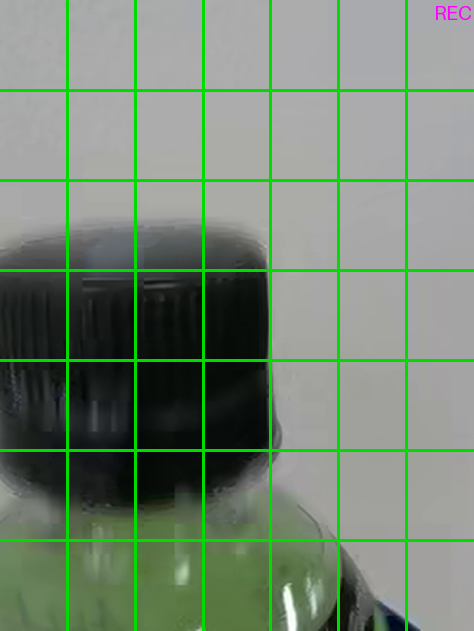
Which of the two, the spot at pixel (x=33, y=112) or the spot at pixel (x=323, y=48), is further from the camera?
spot at pixel (x=323, y=48)
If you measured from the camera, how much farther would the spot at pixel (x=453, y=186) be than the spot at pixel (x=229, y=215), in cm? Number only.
6.7
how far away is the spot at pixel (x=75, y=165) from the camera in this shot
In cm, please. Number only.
17.9
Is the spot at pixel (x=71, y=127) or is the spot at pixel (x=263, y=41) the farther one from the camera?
spot at pixel (x=263, y=41)
